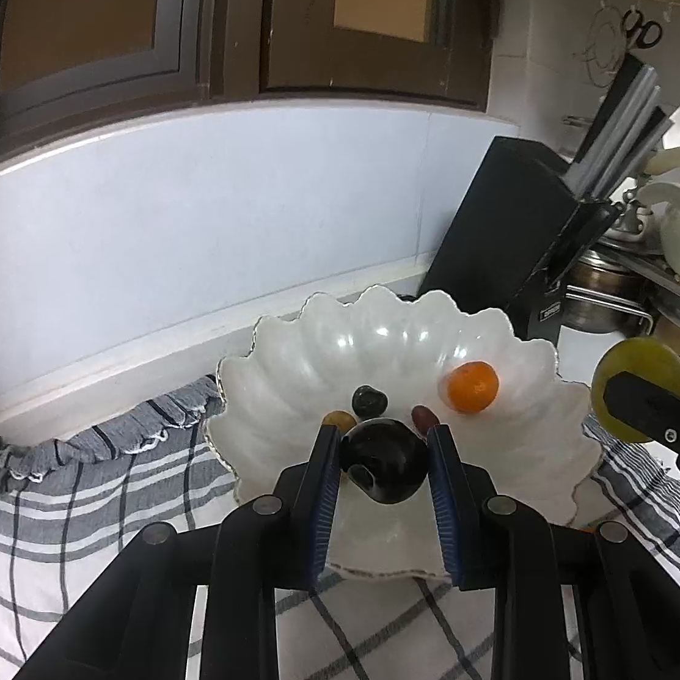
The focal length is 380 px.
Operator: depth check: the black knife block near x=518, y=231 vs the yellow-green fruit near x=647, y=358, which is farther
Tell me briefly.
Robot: Probably the black knife block.
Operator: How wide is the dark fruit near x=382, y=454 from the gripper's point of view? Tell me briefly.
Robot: Looks like 1.1 inches.
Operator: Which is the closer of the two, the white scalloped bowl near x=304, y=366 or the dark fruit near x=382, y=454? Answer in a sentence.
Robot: The dark fruit sits closer.
